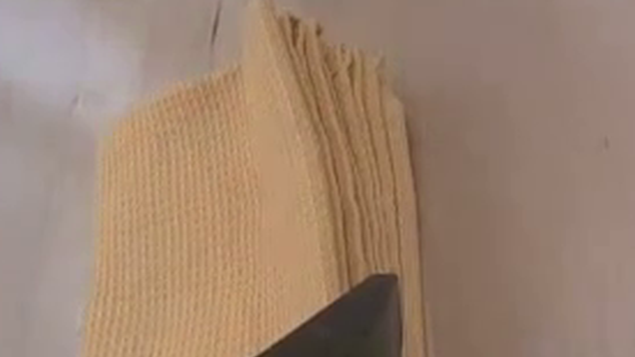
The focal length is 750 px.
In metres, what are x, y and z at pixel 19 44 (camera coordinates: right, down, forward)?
(-0.172, -0.079, 0.498)

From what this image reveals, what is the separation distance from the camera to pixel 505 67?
0.919 ft

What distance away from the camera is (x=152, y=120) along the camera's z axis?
0.333 meters

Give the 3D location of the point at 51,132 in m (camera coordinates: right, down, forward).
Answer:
(-0.133, -0.023, 0.427)

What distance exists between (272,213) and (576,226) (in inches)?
4.16

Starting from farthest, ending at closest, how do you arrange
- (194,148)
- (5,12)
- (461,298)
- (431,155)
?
(5,12) → (194,148) → (431,155) → (461,298)

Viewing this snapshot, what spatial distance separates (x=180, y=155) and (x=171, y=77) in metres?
0.089

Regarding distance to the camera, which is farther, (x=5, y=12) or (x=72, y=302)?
(x=5, y=12)

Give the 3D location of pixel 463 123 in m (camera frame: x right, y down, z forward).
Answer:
(0.055, -0.021, 0.278)

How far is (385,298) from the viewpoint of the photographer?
9.6 centimetres

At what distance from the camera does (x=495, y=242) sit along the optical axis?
24.4cm

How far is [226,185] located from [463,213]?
9.5 centimetres

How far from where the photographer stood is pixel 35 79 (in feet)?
1.522

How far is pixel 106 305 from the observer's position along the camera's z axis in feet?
0.978

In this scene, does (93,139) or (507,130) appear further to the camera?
(93,139)

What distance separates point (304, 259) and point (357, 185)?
3.5 centimetres

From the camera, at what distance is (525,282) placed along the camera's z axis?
0.754 ft

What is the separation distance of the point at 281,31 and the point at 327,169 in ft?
0.211

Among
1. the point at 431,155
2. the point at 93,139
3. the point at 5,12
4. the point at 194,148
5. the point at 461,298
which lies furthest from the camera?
the point at 5,12

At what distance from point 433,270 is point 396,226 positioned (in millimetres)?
20

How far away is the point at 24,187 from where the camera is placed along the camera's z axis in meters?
0.414

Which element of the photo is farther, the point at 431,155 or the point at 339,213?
the point at 431,155

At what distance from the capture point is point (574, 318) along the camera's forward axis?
21.5 cm
